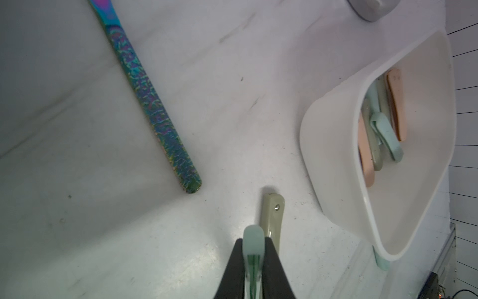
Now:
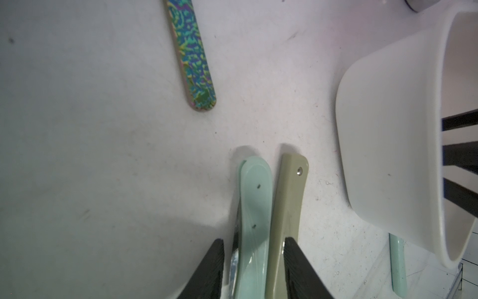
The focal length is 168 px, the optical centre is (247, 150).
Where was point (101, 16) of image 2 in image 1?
[115, 157]
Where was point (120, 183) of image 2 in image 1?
[147, 256]
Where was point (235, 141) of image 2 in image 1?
[221, 200]
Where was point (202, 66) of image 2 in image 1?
[187, 162]
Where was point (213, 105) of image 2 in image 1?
[199, 185]
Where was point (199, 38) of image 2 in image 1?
[181, 145]
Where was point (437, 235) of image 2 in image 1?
[376, 244]
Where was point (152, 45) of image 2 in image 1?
[150, 161]
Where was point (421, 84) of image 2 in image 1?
[347, 146]
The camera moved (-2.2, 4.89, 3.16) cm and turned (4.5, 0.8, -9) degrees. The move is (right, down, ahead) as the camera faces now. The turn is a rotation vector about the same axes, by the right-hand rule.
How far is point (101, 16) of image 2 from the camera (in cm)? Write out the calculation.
Match in image 1: (115, 157)
Lens distortion: small, but non-square pixels can throw off triangulation
Depth by eye ~ 6.6 cm
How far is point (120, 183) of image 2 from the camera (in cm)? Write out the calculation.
Match in image 1: (147, 256)
Lens distortion: small, but non-square pixels can throw off triangulation
Depth by eye ~ 7.2 cm
